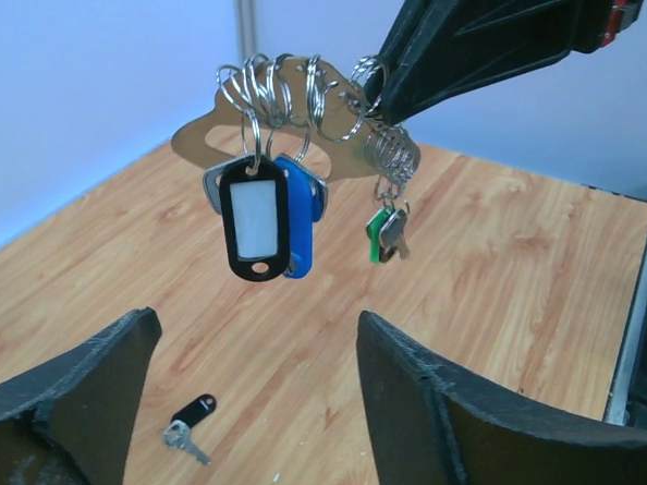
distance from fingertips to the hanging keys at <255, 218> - 1.3 inches
